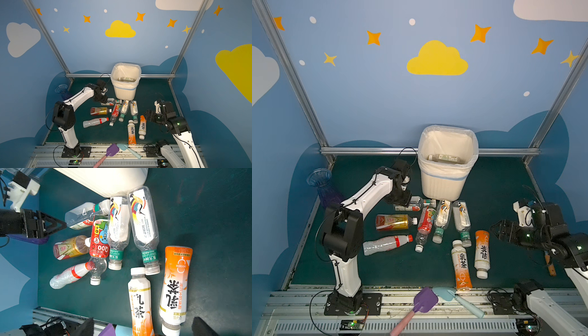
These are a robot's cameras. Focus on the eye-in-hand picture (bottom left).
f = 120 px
To line up with the orange bottles at <175, 284>, the gripper must shift right.
The orange bottles at <175, 284> lies ahead of the gripper tips, along the gripper axis, by 0.131 m.
